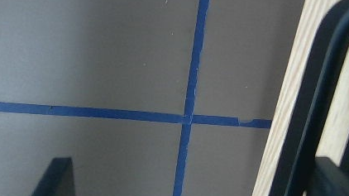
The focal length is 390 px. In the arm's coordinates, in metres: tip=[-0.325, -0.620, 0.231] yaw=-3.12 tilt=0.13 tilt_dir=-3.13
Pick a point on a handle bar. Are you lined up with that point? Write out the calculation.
Handle bar: at (317, 104)
Going straight down, the gripper lands at: (147, 64)
Offset right in the picture: about 0.040 m
Offset up in the picture: about 0.032 m (measured parallel to the ground, though from here the point appears below the landing spot)
Picture right, in the arm's axes = (cos(yaw), sin(yaw)) = (cos(-3.12), sin(-3.12)) = (-1.000, -0.022)
Picture up, in the arm's axes = (-sin(yaw), cos(yaw)) = (0.022, -1.000)
Move = offset right * picture right + offset up * picture up = 0.040 * (-1.000, -0.022) + 0.032 * (0.022, -1.000) = (-0.039, -0.033) m
New position = tip + move = (-0.325, -0.620) + (-0.039, -0.033) = (-0.364, -0.653) m
Distance to move = sqrt((-0.039)^2 + (-0.033)^2) = 0.051 m
Lined up (within 0.02 m)? 0.051 >= 0.02, so no
